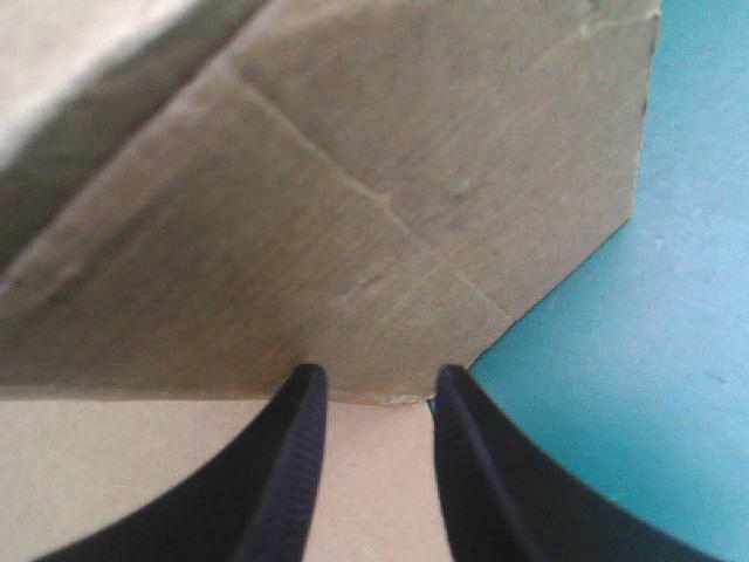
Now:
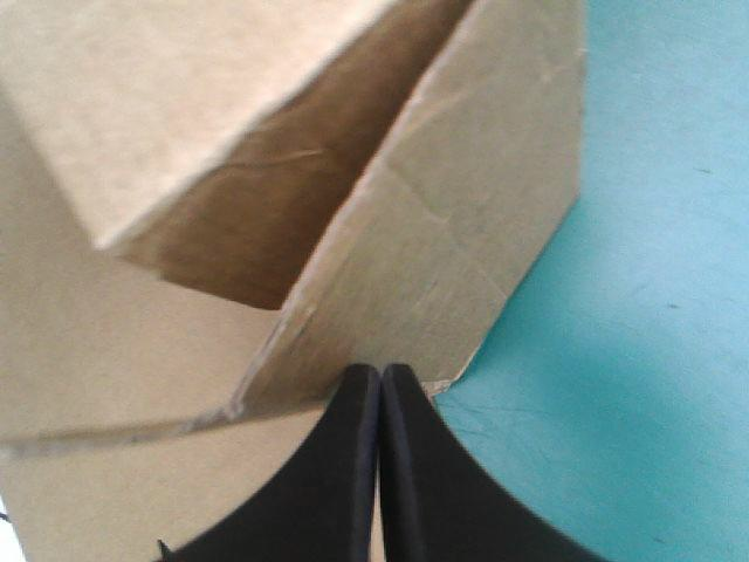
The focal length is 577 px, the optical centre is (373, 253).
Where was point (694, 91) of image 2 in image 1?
[711, 273]
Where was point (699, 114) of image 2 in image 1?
[712, 302]
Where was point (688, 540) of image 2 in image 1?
out of view
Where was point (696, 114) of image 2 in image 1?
[709, 301]
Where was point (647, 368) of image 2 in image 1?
out of view
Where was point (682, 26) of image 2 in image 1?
[712, 191]
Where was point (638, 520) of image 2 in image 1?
out of view
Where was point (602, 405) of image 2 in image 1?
out of view
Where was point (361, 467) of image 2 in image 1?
on the gripper
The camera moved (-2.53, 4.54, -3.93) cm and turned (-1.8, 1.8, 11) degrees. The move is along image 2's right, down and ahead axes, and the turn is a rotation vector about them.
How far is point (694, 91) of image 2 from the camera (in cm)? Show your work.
Same point in image 1: (711, 273)
Lens distortion: small
Corrected for the turn = (711, 273) rotated by (1.8, -1.8, -11) degrees = (683, 193)
Parallax in y = 193 - 91 = 102 px
Pixels from centre = 193 - 253 = -60 px
Depth = (focal length * move down - pixels from centre * move ahead) / parallax = (577 * 4.54 - (-60) * (-3.93)) / 102 = (2619.58 - 235.8) / 102 = 2383.78 / 102 = 23.4 cm
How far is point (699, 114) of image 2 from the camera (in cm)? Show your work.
Same point in image 1: (712, 302)
Lens distortion: small
Corrected for the turn = (712, 302) rotated by (1.8, -1.8, -11) degrees = (689, 221)
Parallax in y = 221 - 114 = 107 px
Pixels from centre = 221 - 253 = -32 px
Depth = (focal length * move down - pixels from centre * move ahead) / parallax = (577 * 4.54 - (-32) * (-3.93)) / 107 = (2619.58 - 125.76) / 107 = 2493.82 / 107 = 23.3 cm
